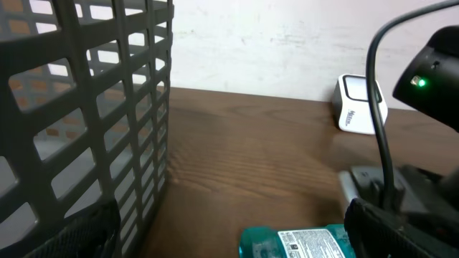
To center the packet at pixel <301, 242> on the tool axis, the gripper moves 6.9 centimetres to the right and 12.5 centimetres down.
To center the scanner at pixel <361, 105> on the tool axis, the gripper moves 25.1 centimetres to the right and 8.2 centimetres down.
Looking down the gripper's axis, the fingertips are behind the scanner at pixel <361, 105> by 34.9 centimetres.
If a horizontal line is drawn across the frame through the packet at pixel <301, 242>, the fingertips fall above it.
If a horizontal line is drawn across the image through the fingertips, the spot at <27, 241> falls below it.
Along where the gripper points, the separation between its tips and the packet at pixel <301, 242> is 8.2 centimetres.
